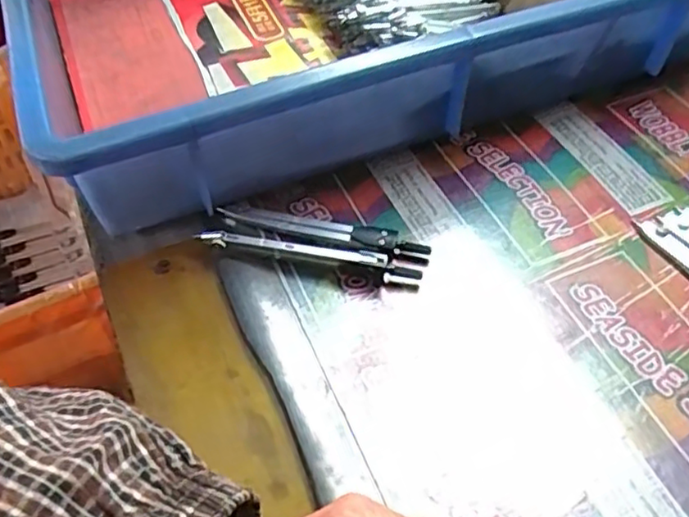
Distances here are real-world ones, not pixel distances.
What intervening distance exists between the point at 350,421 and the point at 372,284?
2.89 inches

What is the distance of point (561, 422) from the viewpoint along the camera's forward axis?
0.283 metres

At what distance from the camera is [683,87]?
420mm

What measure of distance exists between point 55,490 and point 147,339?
0.110 meters

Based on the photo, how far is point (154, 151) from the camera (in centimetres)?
29.0

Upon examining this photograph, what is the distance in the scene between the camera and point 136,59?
0.426m

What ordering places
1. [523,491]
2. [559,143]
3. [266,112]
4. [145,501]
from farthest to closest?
1. [559,143]
2. [266,112]
3. [523,491]
4. [145,501]

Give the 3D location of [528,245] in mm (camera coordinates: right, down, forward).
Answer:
(96, -7, 342)

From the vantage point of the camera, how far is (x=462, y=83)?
0.351 m

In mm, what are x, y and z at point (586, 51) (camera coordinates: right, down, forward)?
(142, -122, 380)

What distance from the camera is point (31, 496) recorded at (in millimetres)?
199

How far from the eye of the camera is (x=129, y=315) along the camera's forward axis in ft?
1.036

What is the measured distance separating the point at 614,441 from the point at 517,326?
0.210 ft

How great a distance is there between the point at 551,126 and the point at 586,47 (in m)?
0.049

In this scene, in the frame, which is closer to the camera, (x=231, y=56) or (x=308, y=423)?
(x=308, y=423)

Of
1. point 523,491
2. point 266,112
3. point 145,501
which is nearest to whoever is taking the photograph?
point 145,501

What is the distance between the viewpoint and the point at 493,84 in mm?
366

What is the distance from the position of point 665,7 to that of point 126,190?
31.3 centimetres

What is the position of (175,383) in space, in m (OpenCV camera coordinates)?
(-0.076, 0.056, 0.293)

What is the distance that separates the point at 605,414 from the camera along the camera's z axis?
11.25 inches

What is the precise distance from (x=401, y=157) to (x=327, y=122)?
0.070m

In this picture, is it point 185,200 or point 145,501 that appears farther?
point 185,200
